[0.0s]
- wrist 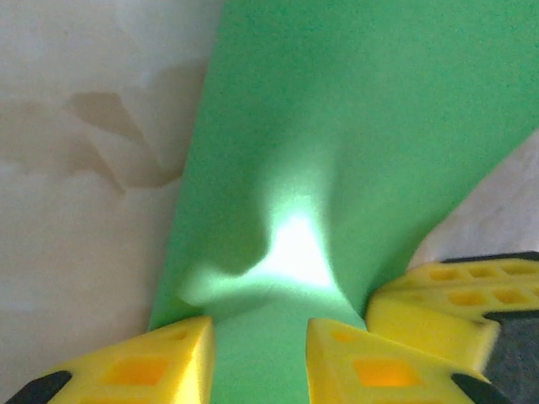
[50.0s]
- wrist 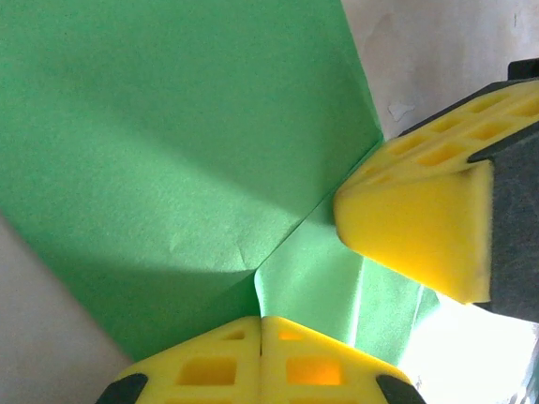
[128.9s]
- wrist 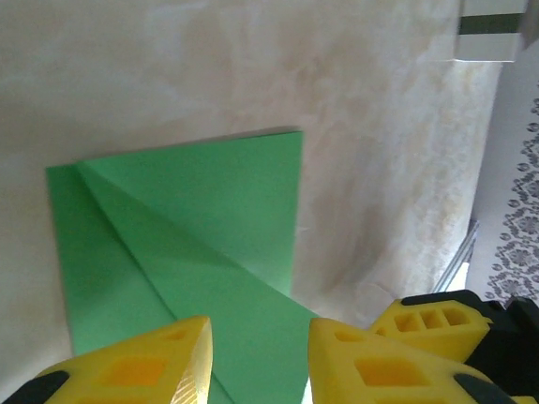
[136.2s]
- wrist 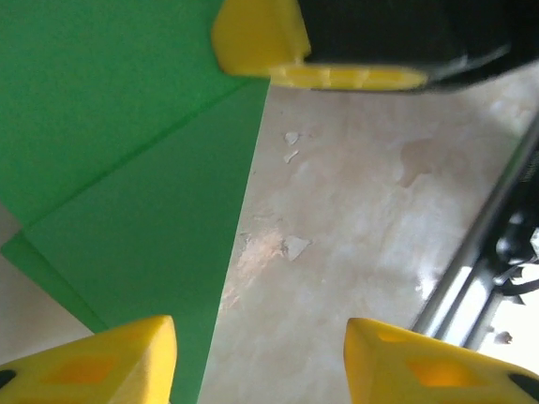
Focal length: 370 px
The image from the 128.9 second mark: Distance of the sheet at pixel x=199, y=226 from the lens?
That's 12.1 cm.

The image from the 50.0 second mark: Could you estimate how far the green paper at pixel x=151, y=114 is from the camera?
About 7.3 cm.

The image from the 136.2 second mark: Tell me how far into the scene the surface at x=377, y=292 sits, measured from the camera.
22.7 cm.

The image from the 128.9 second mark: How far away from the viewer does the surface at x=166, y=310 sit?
Looks like 11.8 cm.

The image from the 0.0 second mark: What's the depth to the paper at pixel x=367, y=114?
The paper at pixel x=367, y=114 sits about 10.3 cm away.

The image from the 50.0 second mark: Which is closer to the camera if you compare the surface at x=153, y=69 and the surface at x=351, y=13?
the surface at x=153, y=69

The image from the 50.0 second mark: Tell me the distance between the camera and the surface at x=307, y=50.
That's 9.8 cm.

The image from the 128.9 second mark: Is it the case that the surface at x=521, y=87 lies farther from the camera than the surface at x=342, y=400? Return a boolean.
true

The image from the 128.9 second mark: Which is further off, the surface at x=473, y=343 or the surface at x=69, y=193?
the surface at x=473, y=343

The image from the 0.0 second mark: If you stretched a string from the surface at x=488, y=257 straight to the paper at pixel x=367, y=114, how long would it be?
Roughly 8.4 cm in a straight line.

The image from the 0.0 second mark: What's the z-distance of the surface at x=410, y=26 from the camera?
Maybe 10.2 cm.

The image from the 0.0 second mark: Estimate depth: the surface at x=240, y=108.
About 8.3 cm.

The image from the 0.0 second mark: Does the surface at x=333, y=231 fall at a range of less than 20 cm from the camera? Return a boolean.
true

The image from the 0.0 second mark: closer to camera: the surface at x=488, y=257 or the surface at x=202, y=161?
The surface at x=202, y=161 is closer to the camera.

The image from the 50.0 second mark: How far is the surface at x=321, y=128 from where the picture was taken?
About 10.5 cm.

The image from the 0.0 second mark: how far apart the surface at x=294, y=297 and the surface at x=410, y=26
approx 8.4 cm

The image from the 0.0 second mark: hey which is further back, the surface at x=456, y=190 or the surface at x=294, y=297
the surface at x=456, y=190

